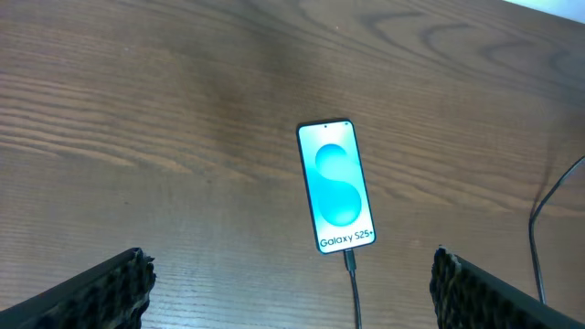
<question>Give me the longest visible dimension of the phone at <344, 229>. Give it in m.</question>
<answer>0.16</answer>
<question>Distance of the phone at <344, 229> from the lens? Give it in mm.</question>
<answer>357</answer>
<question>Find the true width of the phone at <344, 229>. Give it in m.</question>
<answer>0.07</answer>
